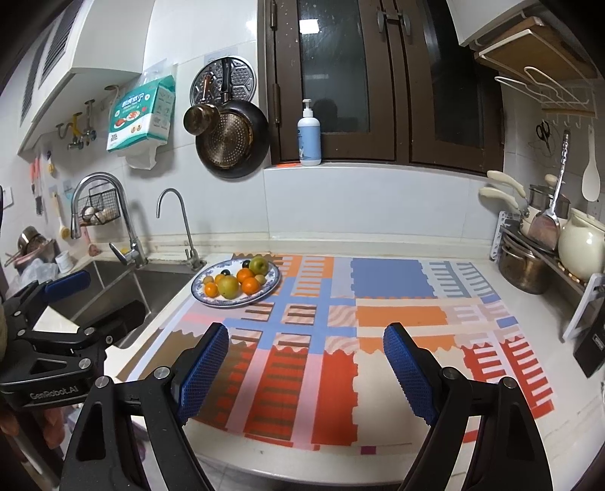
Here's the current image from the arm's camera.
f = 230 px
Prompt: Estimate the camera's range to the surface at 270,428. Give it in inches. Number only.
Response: 9.3

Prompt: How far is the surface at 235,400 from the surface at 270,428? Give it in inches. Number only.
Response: 2.6

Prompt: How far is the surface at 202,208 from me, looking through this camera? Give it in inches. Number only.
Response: 26.8

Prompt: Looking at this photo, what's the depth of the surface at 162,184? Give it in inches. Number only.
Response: 25.8

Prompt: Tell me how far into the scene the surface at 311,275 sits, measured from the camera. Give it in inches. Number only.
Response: 22.3

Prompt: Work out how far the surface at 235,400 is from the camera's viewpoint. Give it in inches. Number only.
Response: 10.7

